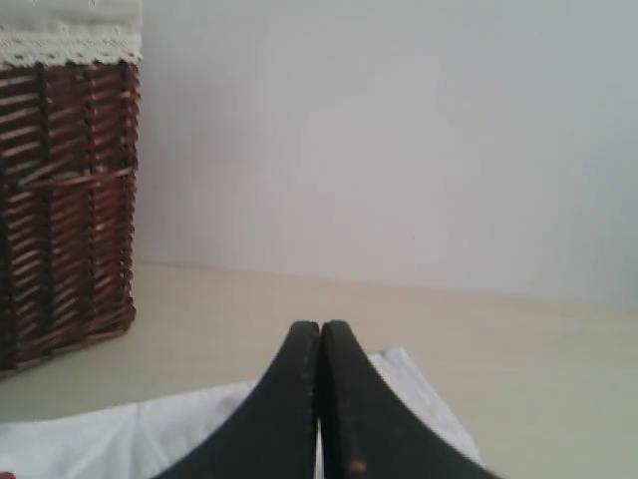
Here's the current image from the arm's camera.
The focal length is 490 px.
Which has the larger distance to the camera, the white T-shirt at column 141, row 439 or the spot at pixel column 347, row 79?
The spot at pixel column 347, row 79.
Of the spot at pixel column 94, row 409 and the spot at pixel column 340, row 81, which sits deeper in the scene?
The spot at pixel column 340, row 81.
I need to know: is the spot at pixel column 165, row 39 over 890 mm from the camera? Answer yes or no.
No.
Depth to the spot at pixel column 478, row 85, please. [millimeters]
567 mm.
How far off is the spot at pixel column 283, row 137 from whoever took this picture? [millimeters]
600 mm.
